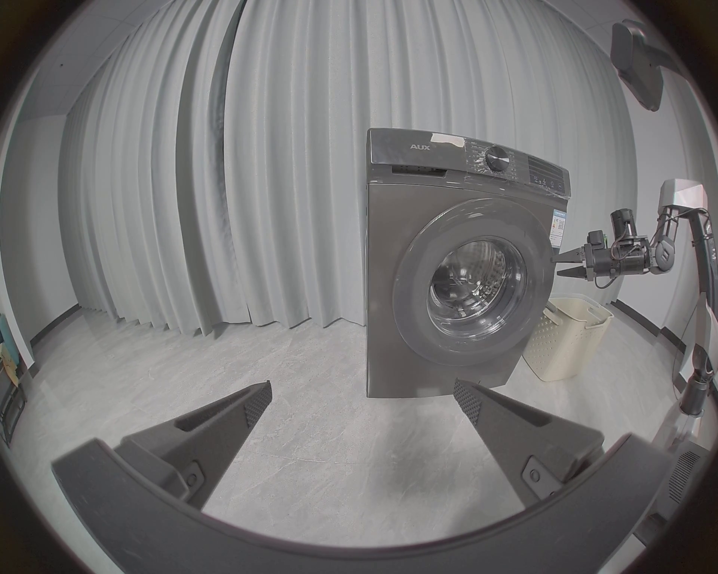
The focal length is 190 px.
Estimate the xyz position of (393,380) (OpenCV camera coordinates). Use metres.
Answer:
(0.124, 0.328, 0.625)

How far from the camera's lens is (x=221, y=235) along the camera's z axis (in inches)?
34.16

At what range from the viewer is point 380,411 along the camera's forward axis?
63.9cm

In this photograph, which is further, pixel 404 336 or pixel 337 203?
pixel 337 203

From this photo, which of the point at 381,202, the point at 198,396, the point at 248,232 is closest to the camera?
the point at 381,202

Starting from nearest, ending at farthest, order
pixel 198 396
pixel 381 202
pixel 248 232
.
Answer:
pixel 381 202, pixel 198 396, pixel 248 232

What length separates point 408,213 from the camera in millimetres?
411

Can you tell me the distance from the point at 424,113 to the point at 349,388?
1.293m

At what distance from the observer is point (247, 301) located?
103.2 cm

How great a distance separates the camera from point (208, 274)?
937mm

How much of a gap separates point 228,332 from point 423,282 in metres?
1.184

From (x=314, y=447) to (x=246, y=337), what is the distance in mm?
762

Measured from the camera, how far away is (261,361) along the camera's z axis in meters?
0.865

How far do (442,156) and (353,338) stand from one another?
0.920 m

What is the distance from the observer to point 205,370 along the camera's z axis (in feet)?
2.519

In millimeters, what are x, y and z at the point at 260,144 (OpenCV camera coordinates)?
(-454, -669, 725)

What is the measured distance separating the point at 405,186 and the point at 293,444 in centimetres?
81.3

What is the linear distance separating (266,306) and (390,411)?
34.21 inches

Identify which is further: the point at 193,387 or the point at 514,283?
the point at 193,387

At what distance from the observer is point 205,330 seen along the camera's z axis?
0.913 metres

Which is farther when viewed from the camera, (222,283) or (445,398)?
(222,283)

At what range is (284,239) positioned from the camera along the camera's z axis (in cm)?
93.2

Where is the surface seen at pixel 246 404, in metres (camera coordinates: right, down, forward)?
(-0.051, 0.054, 0.073)
